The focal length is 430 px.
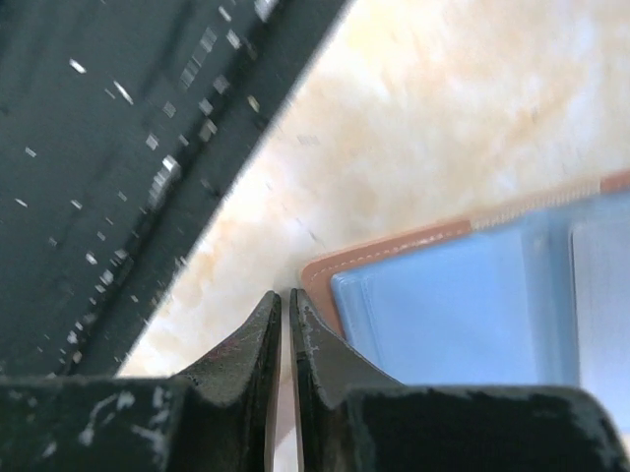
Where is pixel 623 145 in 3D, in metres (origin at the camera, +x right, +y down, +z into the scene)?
(0.095, -0.028, 0.134)

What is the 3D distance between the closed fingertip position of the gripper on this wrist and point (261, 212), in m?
0.032

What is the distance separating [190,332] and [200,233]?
3.9 cm

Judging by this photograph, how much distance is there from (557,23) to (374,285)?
9.3cm

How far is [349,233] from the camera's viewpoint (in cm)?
14.2

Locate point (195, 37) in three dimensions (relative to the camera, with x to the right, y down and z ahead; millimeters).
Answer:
(-33, -55, 117)

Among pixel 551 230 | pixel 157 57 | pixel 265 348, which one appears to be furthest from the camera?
pixel 551 230

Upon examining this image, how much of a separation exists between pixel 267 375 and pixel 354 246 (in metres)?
0.074

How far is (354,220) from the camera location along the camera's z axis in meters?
0.140

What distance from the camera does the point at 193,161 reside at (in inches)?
5.11

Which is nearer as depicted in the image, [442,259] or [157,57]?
[157,57]

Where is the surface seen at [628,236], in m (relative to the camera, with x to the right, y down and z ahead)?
(0.102, 0.000, 0.142)

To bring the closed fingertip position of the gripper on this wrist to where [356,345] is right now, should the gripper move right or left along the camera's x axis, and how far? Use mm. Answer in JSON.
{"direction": "right", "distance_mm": 25}

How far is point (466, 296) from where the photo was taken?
0.484 feet

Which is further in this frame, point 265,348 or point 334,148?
point 334,148

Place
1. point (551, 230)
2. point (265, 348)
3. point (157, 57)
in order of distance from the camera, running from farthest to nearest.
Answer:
point (551, 230) > point (157, 57) > point (265, 348)

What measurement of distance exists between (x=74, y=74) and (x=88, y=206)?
0.131 feet

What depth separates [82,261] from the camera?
0.139 meters

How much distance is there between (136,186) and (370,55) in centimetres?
8.1

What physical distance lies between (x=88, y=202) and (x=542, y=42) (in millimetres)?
144

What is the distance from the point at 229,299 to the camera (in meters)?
0.149

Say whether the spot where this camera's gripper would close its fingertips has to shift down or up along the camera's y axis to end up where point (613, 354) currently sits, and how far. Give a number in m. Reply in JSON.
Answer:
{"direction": "down", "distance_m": 0.022}

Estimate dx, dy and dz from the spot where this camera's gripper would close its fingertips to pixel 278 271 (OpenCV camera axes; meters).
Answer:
(-0.003, -0.009, -0.003)

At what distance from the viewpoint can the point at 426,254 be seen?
143 millimetres

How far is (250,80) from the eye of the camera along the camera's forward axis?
0.402 ft

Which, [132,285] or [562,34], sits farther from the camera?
[132,285]

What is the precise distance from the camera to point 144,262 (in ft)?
0.466
